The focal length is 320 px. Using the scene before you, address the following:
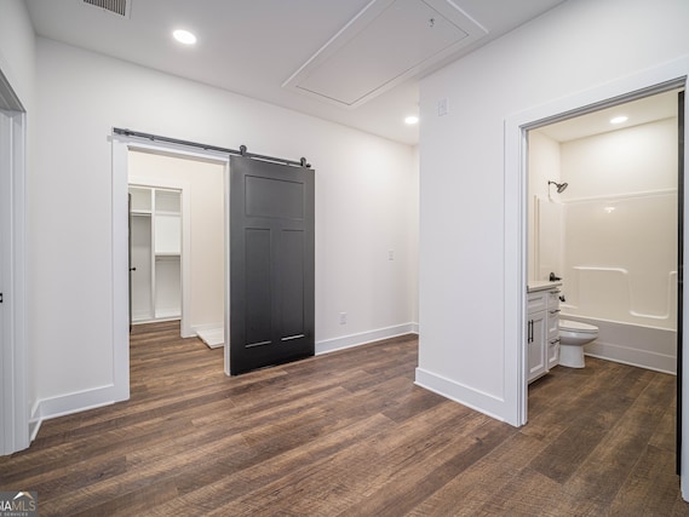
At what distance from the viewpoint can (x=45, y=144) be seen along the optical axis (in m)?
2.30

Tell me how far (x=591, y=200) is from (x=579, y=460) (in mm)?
3261

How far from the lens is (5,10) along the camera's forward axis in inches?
63.9

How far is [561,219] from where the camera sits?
413cm

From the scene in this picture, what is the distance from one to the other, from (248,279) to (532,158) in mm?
3456

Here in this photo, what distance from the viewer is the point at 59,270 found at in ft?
7.74

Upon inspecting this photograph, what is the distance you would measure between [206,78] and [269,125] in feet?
2.24

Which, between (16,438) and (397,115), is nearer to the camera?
(16,438)

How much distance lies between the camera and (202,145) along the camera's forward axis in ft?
9.45

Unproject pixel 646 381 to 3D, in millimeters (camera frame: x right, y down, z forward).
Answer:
(2744, 1124, 2910)

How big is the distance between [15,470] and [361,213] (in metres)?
3.47

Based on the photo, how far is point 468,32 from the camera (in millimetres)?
2182

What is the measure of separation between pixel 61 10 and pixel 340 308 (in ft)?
10.9

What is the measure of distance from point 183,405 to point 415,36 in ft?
10.5

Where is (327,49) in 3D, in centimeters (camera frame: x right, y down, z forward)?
(-12, -155, 239)

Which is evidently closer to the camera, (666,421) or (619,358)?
(666,421)

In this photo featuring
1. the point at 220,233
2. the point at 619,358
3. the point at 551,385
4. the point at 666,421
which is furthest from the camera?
the point at 220,233

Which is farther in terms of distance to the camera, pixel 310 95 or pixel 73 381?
pixel 310 95

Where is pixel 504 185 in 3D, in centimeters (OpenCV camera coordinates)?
(111, -50, 223)

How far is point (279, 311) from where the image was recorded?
332cm

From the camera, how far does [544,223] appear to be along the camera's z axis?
12.7ft

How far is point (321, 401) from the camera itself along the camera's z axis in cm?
257

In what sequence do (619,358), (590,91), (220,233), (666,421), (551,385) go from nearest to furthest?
(590,91) → (666,421) → (551,385) → (619,358) → (220,233)
